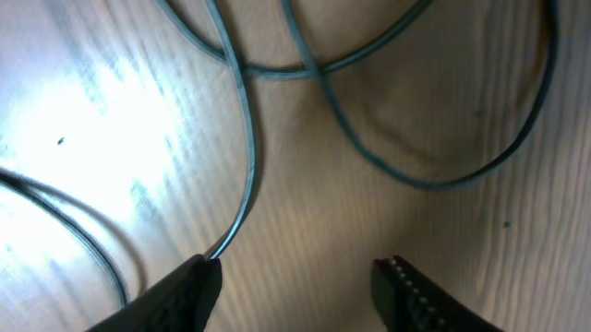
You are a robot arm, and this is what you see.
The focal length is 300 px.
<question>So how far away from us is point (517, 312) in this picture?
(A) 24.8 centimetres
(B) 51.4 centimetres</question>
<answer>(A)</answer>
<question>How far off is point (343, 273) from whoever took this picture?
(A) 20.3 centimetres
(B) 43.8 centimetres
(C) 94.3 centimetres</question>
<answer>(A)</answer>
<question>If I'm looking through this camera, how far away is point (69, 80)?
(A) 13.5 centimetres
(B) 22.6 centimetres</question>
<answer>(A)</answer>
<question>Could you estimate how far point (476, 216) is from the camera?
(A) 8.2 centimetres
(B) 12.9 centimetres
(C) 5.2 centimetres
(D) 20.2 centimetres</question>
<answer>(D)</answer>
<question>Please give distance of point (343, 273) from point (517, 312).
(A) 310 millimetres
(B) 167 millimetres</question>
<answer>(B)</answer>
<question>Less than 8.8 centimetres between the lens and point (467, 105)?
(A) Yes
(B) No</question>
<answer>(B)</answer>
